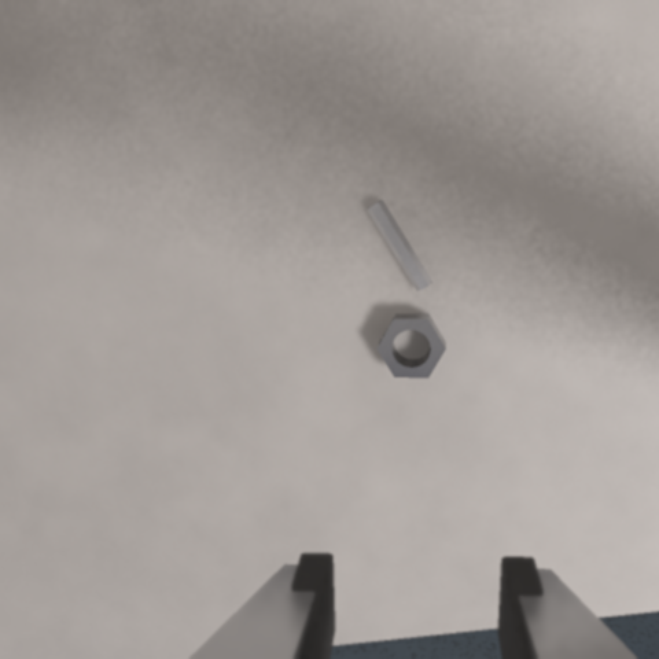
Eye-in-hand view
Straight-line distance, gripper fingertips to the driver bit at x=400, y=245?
~9.3 in
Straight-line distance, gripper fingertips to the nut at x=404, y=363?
~9.2 in
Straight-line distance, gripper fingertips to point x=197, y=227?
~10.9 in
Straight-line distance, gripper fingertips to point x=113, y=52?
~12.7 in
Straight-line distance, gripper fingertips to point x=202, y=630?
~13.8 in
